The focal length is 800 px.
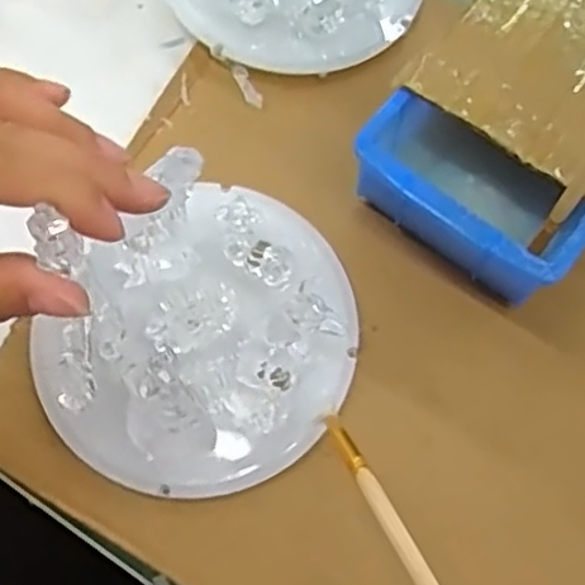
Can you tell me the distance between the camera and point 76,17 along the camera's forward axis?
39.1cm

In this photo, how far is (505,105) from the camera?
0.316 m

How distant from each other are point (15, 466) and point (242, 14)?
0.732 feet

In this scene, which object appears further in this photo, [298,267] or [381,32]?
[381,32]

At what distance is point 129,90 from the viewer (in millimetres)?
374

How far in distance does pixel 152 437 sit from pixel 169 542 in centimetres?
4.1

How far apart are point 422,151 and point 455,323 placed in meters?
0.076

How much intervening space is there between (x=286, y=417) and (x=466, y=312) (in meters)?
0.091

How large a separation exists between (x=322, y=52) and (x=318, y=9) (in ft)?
0.069

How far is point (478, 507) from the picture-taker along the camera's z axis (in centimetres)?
31.4

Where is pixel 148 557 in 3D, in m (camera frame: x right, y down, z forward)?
(-0.055, 0.101, 0.314)

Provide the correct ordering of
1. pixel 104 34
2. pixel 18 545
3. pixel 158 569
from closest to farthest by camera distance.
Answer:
1. pixel 158 569
2. pixel 104 34
3. pixel 18 545

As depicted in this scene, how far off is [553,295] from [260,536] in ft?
0.524

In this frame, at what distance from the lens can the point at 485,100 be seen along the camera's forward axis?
0.316 meters

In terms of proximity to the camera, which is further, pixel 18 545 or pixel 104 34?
pixel 18 545

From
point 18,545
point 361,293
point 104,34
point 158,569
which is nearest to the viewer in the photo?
point 158,569

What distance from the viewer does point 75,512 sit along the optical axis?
1.045 ft

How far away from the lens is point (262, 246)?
13.23 inches

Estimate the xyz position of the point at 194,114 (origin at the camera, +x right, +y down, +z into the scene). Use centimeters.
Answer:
(-4.6, -8.4, 37.7)

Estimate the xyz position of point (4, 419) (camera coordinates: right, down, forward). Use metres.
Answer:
(-0.115, 0.051, 0.329)

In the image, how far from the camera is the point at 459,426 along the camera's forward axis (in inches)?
12.83

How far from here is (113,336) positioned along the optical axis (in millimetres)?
325

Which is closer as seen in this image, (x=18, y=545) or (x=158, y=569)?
(x=158, y=569)
